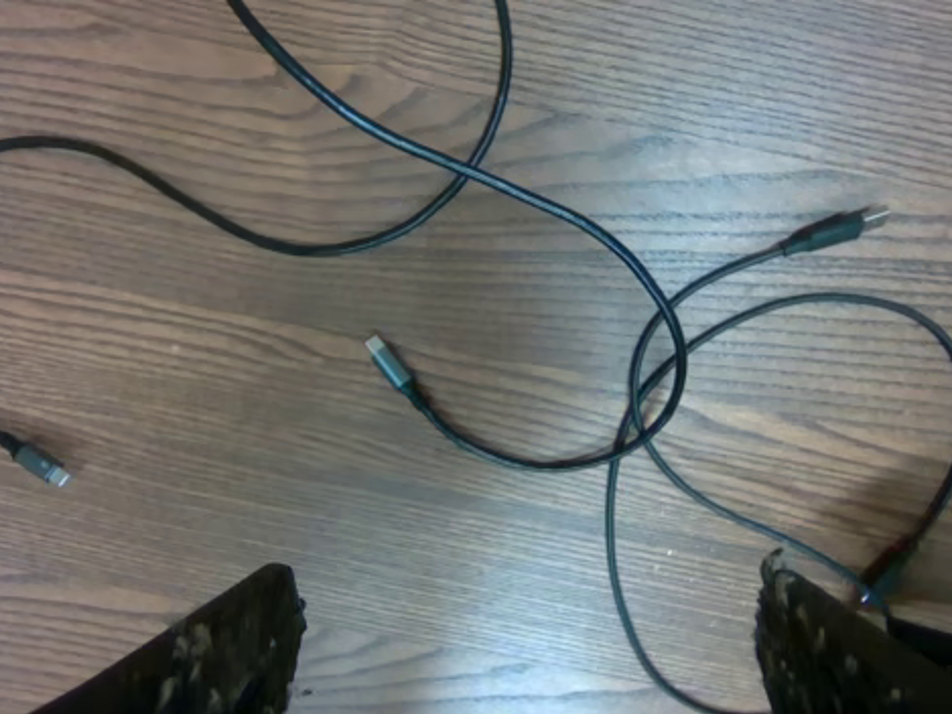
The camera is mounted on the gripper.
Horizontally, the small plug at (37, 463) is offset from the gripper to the left.
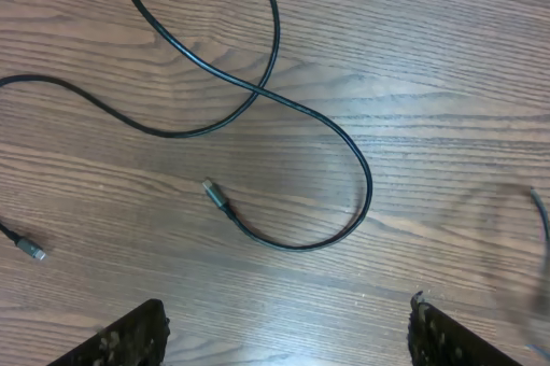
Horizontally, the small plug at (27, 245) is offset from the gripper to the left.
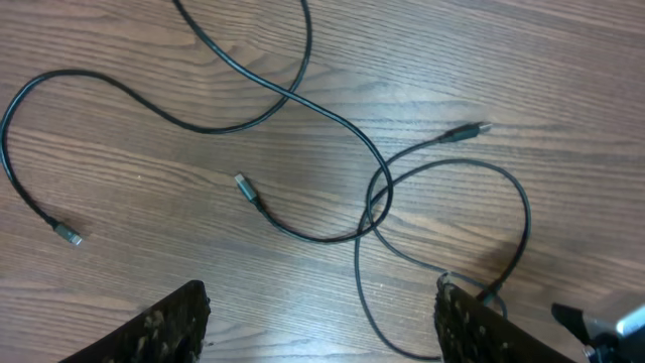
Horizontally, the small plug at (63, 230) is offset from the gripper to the left.
